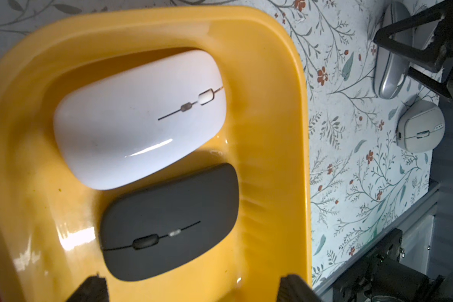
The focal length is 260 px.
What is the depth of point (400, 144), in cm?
38.2
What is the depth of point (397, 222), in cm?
44.1
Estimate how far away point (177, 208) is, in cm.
16.0
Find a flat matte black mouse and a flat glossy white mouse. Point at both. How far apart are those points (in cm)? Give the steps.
Flat matte black mouse: pixel (168, 221), depth ≈ 15.7 cm
Flat glossy white mouse: pixel (136, 120), depth ≈ 13.7 cm
Difference in the image plane ≈ 5.8 cm
Depth difference = 15.7 - 13.7 = 2.0 cm
Distance = √(difference in the image plane² + depth difference²) = √(5.8² + 2.0²) = 6.1 cm
